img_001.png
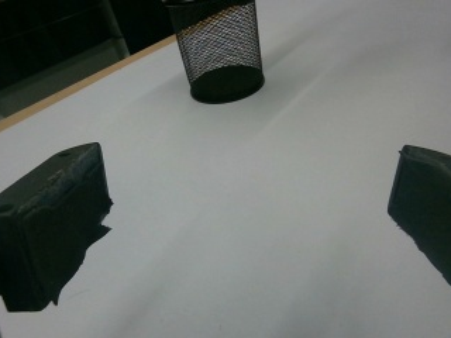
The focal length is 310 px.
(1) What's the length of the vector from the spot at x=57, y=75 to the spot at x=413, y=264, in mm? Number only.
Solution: 1822
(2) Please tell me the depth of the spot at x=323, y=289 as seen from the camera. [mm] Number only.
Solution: 147
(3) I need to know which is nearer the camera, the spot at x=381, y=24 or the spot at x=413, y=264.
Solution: spot at x=413, y=264
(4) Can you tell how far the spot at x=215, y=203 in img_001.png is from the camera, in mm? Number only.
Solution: 206
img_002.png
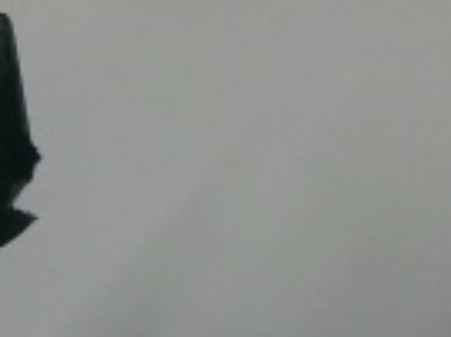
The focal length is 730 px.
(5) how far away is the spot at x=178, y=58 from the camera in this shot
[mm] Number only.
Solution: 229
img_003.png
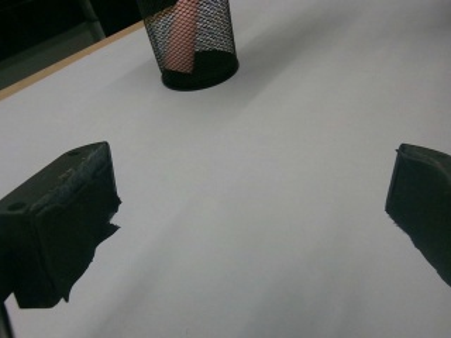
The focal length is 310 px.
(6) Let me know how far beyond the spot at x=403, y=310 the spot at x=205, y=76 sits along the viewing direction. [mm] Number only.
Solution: 171
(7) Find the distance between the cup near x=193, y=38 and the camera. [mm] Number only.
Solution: 274
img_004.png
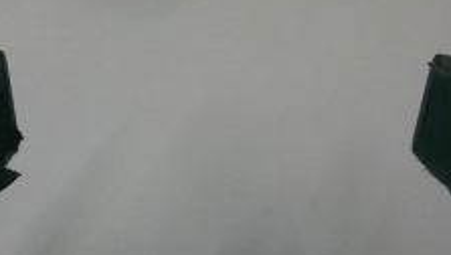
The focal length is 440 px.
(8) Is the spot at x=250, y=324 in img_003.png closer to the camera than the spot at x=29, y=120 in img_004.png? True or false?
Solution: true
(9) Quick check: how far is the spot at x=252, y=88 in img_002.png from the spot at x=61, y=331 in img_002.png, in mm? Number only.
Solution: 83
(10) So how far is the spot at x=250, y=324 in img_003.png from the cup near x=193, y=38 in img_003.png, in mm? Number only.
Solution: 236
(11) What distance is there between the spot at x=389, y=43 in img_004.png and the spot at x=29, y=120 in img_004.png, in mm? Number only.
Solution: 164
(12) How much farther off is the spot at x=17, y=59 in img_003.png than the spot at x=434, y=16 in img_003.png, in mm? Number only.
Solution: 1142
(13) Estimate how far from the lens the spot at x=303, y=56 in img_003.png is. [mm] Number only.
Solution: 318
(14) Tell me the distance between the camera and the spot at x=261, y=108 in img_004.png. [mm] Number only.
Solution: 181
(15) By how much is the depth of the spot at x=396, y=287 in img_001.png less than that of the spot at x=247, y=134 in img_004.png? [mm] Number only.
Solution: 32
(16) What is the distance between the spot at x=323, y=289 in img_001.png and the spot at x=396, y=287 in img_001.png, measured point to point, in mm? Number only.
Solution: 33
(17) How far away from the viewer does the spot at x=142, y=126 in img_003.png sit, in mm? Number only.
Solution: 270
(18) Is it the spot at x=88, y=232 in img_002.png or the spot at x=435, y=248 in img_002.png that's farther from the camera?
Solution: spot at x=88, y=232 in img_002.png
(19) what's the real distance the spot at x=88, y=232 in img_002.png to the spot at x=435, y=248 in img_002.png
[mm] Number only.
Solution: 87
